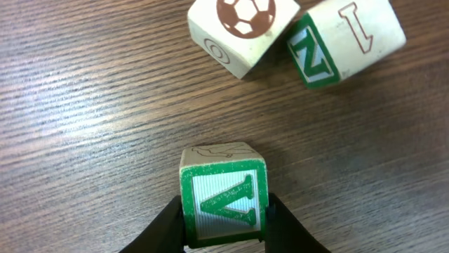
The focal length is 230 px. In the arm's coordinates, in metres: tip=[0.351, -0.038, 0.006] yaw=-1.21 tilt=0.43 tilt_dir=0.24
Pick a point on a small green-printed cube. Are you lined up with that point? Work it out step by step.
Small green-printed cube: at (223, 168)
Going straight down, the gripper lands at: (222, 207)
Offset right in the picture ≈ 0.000 m
Offset up in the picture ≈ 0.019 m
Picture right, in the arm's axes = (cos(yaw), sin(yaw)) = (cos(-1.21), sin(-1.21)) = (0.353, -0.936)
Picture up, in the arm's axes = (-sin(yaw), cos(yaw)) = (0.936, 0.353)
Move = offset right × picture right + offset up × picture up = 0.000 × (0.353, -0.936) + 0.019 × (0.936, 0.353) = (0.018, 0.007) m
New position = tip + move = (0.351, -0.038) + (0.018, 0.007) = (0.369, -0.031) m
Distance to move = √(0.018² + 0.007²) = 0.019 m
Lined up (within 0.02 m)? 0.019 < 0.02, so yes
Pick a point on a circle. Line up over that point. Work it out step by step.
Circle: at (247, 16)
Going straight down, the gripper lands at: (222, 207)
Offset right in the picture ≈ 0.008 m
Offset up in the picture ≈ 0.074 m
Picture right, in the arm's axes = (cos(yaw), sin(yaw)) = (cos(-1.21), sin(-1.21)) = (0.353, -0.936)
Picture up, in the arm's axes = (-sin(yaw), cos(yaw)) = (0.936, 0.353)
Move = offset right × picture right + offset up × picture up = 0.008 × (0.353, -0.936) + 0.074 × (0.936, 0.353) = (0.072, 0.019) m
New position = tip + move = (0.351, -0.038) + (0.072, 0.019) = (0.423, -0.019) m
Distance to move = √(0.072² + 0.019²) = 0.074 m
Lined up to begin with (within 0.02 m)? 0.074 ≥ 0.02, so no
